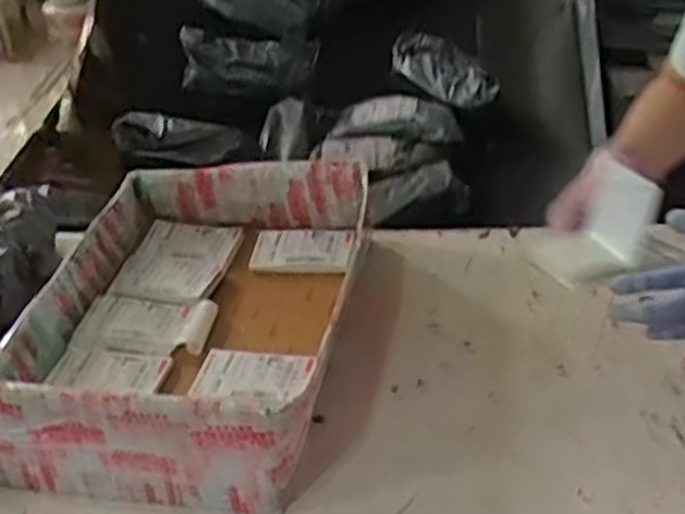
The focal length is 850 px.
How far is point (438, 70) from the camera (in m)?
1.453
